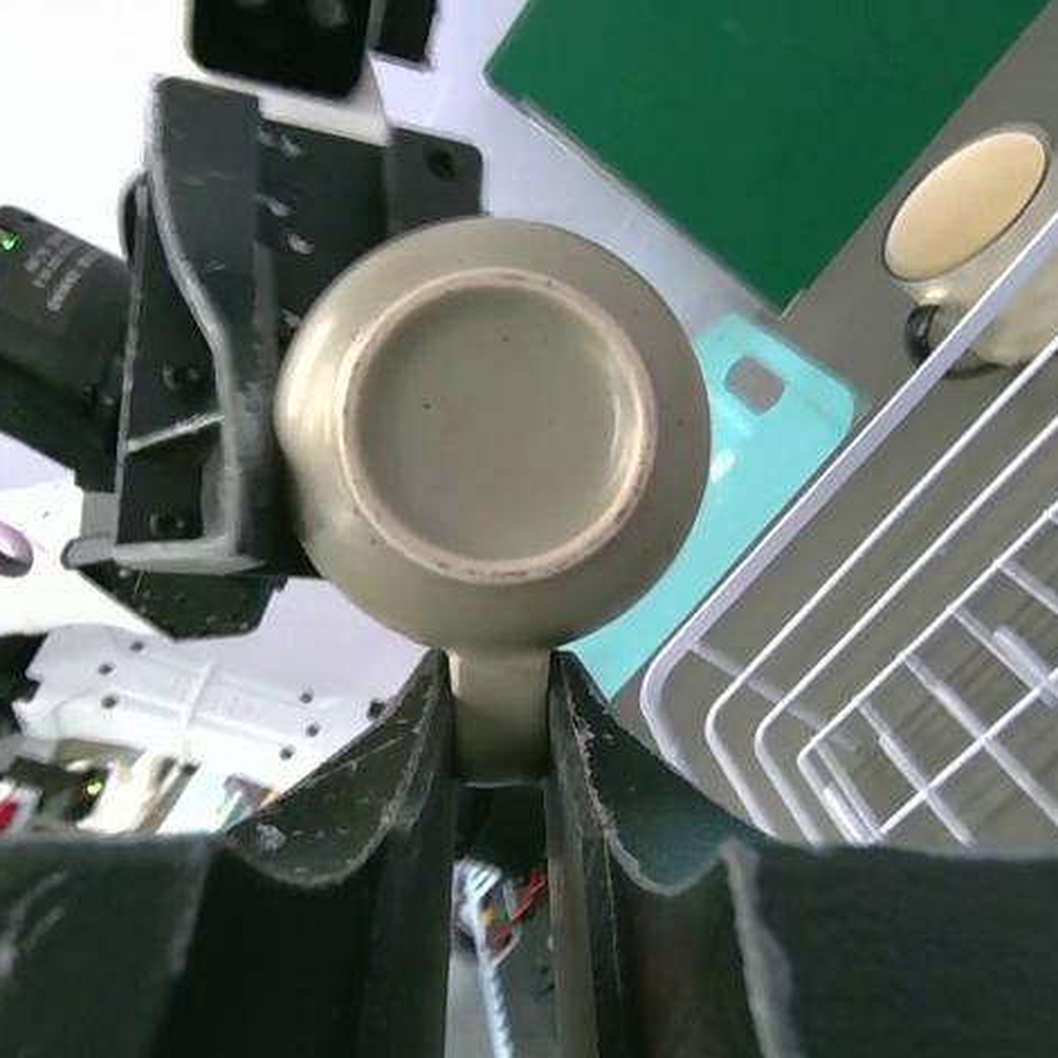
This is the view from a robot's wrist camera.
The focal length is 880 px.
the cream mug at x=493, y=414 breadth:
2.2 inches
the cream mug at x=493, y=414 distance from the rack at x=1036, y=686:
13.8 inches
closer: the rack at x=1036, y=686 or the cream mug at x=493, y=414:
the cream mug
